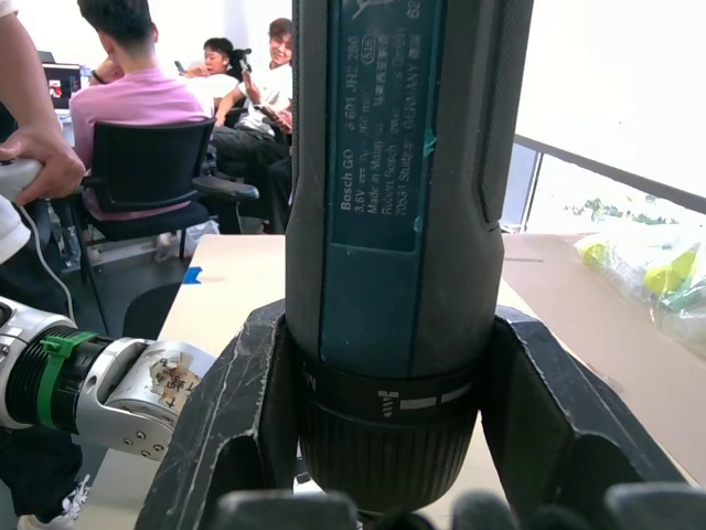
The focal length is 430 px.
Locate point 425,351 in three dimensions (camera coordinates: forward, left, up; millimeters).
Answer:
(68, -11, -14)

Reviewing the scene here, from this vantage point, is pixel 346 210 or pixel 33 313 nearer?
pixel 346 210

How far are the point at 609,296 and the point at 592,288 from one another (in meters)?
0.02

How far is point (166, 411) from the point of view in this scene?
0.22 meters

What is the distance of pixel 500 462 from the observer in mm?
76

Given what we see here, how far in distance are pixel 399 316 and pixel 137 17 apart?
1400 millimetres

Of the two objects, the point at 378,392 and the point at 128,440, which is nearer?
the point at 378,392

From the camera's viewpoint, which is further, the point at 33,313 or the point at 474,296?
the point at 33,313

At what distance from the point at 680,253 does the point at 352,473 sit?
0.55 meters

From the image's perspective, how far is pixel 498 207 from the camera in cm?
6.6

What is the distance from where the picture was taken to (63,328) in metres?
0.26

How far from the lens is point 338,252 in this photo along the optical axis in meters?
0.07

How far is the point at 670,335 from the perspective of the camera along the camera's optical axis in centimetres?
41.4

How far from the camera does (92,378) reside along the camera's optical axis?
233 mm

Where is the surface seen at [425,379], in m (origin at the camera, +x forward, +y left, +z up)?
(0.070, -0.011, -0.019)

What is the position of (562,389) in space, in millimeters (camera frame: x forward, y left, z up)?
(61, -30, -18)

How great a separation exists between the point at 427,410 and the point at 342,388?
0.048 ft

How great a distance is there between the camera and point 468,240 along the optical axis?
0.06m

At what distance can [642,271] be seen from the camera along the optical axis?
1.553ft

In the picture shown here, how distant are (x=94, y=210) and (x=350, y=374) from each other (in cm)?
156.3
